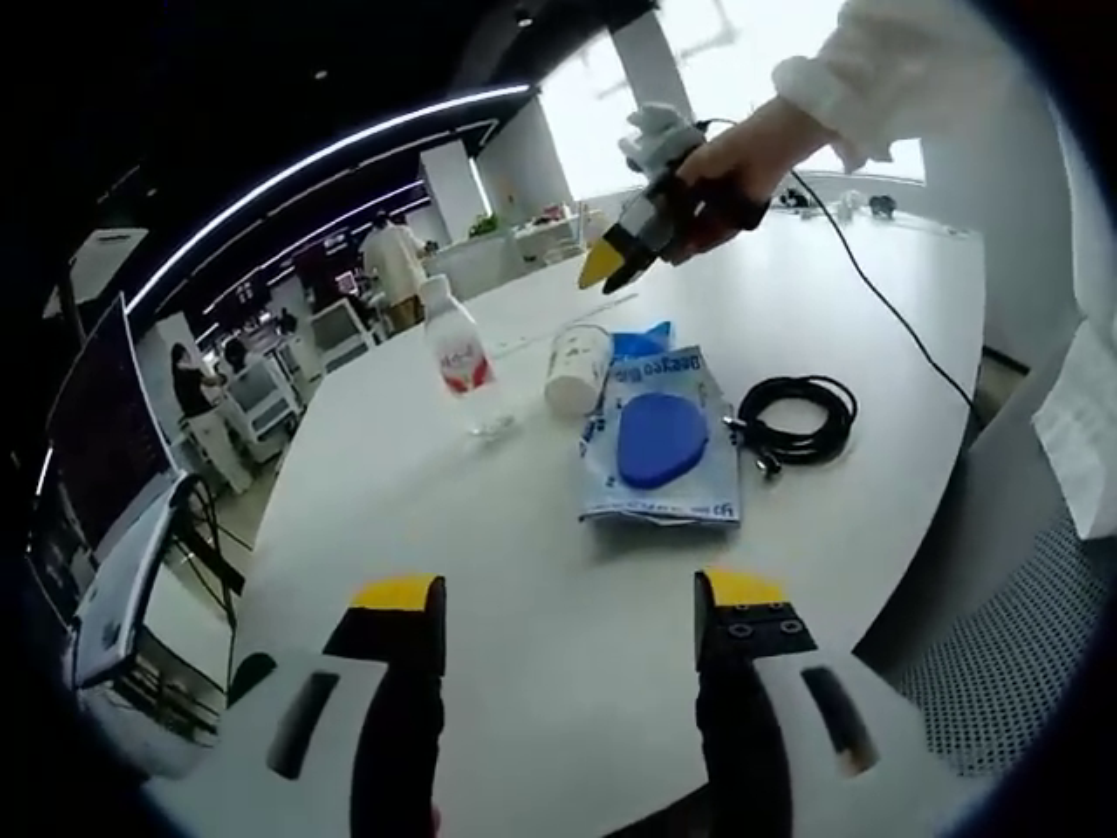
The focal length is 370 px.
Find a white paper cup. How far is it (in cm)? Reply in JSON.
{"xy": [580, 350], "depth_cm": 35.5}
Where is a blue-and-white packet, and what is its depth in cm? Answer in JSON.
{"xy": [704, 496], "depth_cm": 23.5}
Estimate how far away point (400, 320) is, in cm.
269.8
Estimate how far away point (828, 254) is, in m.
0.61
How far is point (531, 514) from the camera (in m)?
0.28
